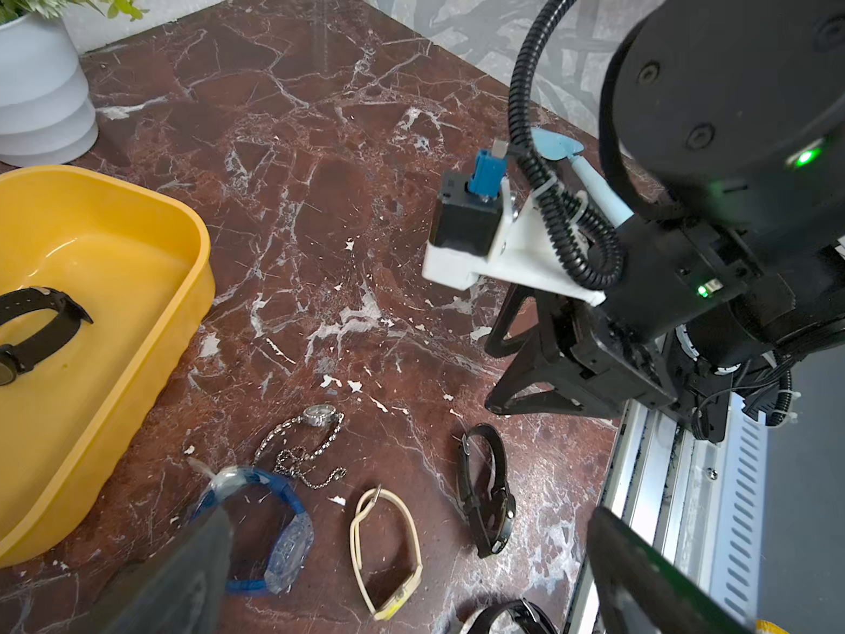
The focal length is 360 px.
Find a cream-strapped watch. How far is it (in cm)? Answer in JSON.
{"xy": [390, 551], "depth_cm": 26.0}
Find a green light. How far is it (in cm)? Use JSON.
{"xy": [804, 158], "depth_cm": 8.7}
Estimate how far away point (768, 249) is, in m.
0.146
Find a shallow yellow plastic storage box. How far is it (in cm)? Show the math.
Pixel: (160, 360)
Endpoints: (56, 166), (56, 544)
Size in the image = 544 − 166 = 378 px
Actual size ≈ 24.6 cm
Distance = focal length × actual size ÷ size in the image = 360 × 24.6 ÷ 378 = 23.4 cm
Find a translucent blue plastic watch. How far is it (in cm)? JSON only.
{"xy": [288, 544], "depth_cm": 22.0}
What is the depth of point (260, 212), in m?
0.372
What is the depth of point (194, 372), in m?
0.289
